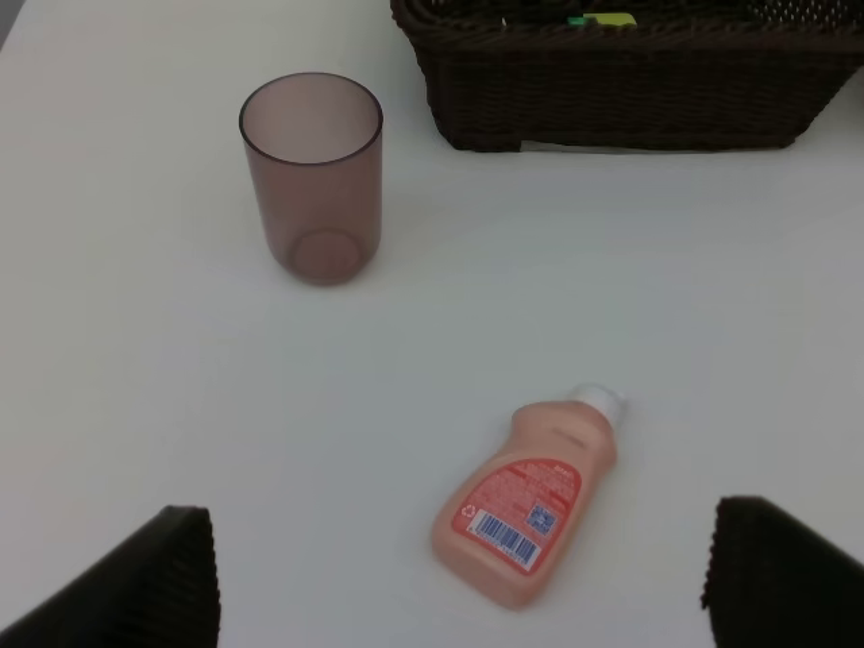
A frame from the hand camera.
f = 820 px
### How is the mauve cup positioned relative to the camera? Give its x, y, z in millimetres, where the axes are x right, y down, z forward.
[-68, -108, 440]

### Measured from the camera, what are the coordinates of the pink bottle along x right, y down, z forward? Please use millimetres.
[29, 86, 356]

